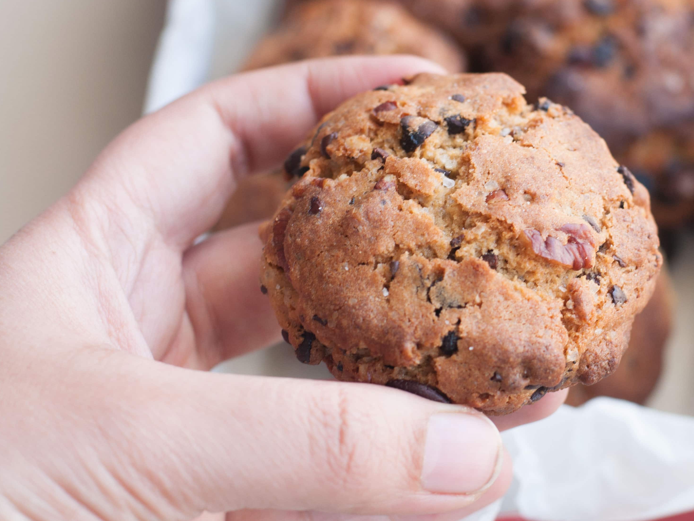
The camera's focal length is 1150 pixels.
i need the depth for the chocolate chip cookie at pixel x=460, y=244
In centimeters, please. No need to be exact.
I'd say 20 centimeters.
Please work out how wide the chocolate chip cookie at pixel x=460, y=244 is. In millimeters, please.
Around 68 millimeters, I'd say.
